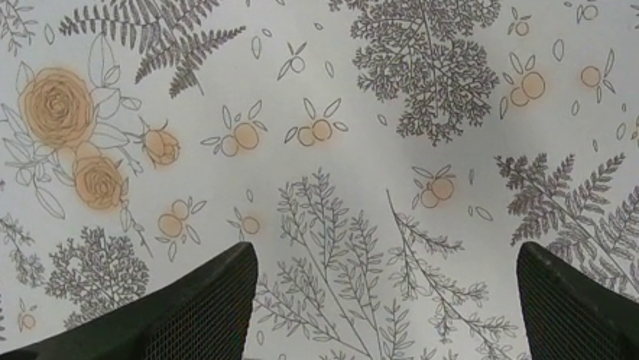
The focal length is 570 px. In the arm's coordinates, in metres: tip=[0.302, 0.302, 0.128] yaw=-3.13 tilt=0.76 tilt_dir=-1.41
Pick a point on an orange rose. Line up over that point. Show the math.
Orange rose: pixel (58, 106)
Where the gripper would land: (423, 194)
Gap right in the picture: about -0.180 m
Gap up in the picture: about 0.040 m
Picture right, in the arm's axes = (cos(yaw), sin(yaw)) = (cos(-3.13), sin(-3.13)) = (-1.000, -0.012)
Picture up, in the arm's axes = (-sin(yaw), cos(yaw)) = (0.012, -1.000)
Move = gap right * picture right + gap up * picture up = -0.180 * (-1.000, -0.012) + 0.040 * (0.012, -1.000) = (0.180, -0.038) m
Target = tip + move = (0.302, 0.302) + (0.180, -0.038) = (0.482, 0.264) m
Length of the move = sqrt(0.180^2 + (-0.038)^2) = 0.184 m
Lined up already (within 0.02 m)? 0.184 >= 0.02, so no
